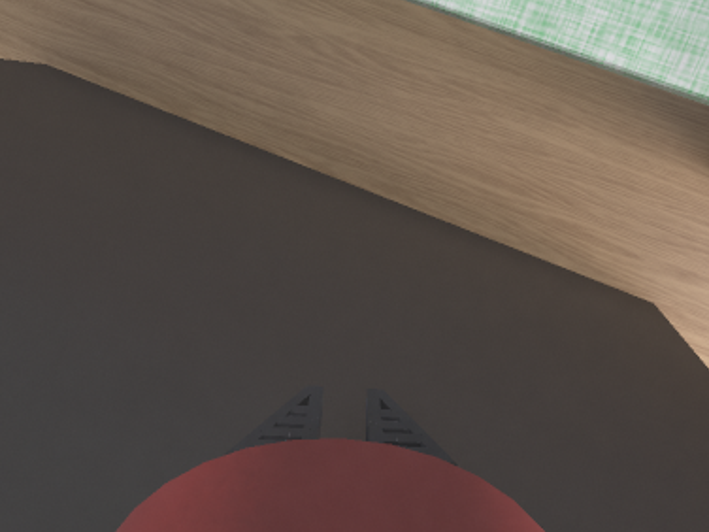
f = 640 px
Input: Which one is more in the foreground, the surface at x=613, y=482 or the surface at x=251, y=19? Tell me briefly.
Output: The surface at x=613, y=482 sits closer.
Input: At what distance from the camera does the surface at x=93, y=432 appear? Tell me briefly.
Output: About 10.8 inches.
Input: Distance of the surface at x=515, y=419 from camera < 30 inches? (yes/no)
Output: yes
Input: The surface at x=357, y=33 is how far from the camera? Tell me briefly.
Output: The camera is 39.7 inches from the surface at x=357, y=33.
Input: If you measured straight from the surface at x=515, y=419 to the surface at x=357, y=33 with a ruler, what would you get? Tell me briefly.
Output: Looks like 29.6 inches.
Input: Given 93 inches, is the surface at x=82, y=0 nearer the camera than that? (yes/no)
Output: yes
